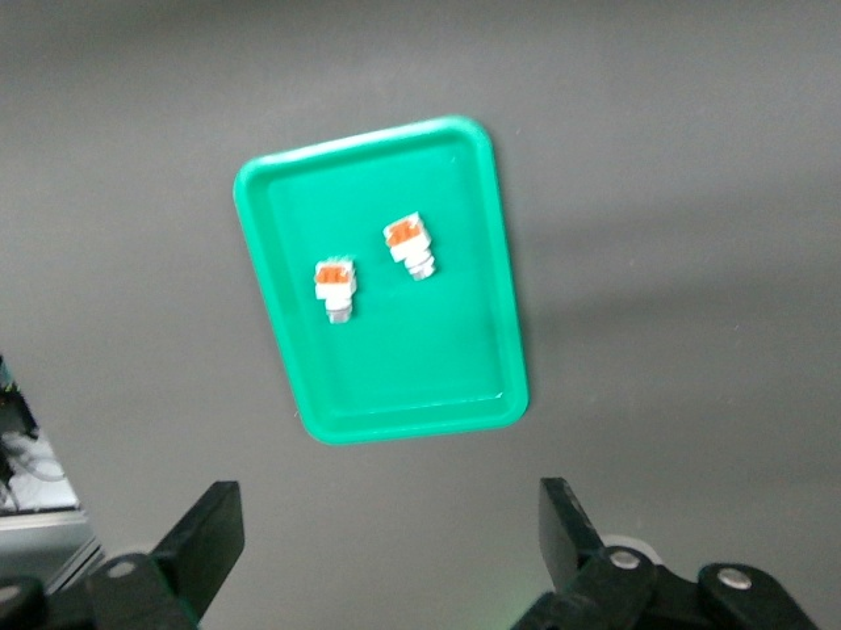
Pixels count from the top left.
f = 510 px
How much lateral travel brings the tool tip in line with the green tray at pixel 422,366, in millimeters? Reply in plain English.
It comes to 7 mm to the right.
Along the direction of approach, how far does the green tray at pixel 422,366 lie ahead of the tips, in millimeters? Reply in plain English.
424 mm more.
